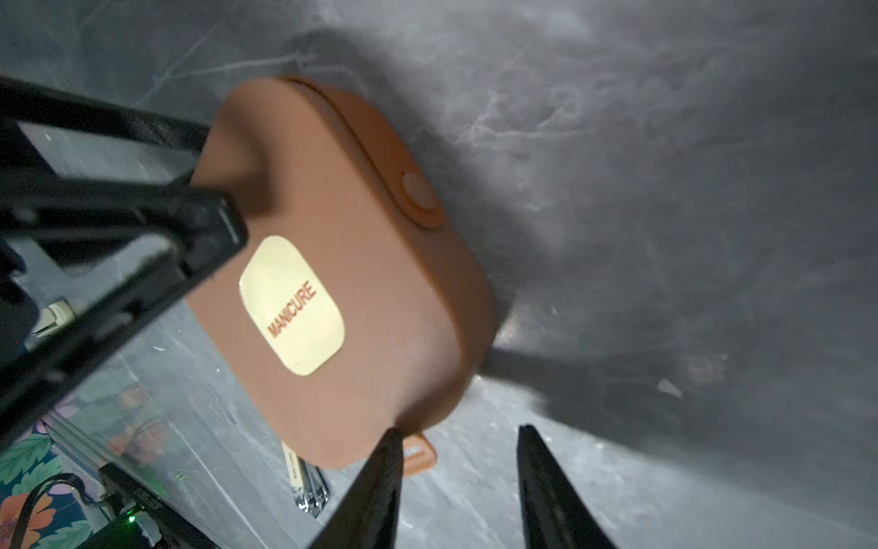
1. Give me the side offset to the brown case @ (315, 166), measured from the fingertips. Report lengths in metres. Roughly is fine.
0.04 metres left
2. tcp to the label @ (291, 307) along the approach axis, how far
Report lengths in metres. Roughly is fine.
0.02 metres
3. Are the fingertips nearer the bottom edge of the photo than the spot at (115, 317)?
yes
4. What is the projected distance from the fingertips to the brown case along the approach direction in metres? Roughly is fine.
0.02 metres
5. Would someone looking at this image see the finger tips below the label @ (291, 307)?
yes
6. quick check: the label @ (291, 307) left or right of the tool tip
left
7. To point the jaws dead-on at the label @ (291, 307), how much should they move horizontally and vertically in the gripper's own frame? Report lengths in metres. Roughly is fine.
0.05 metres left and 0.03 metres up
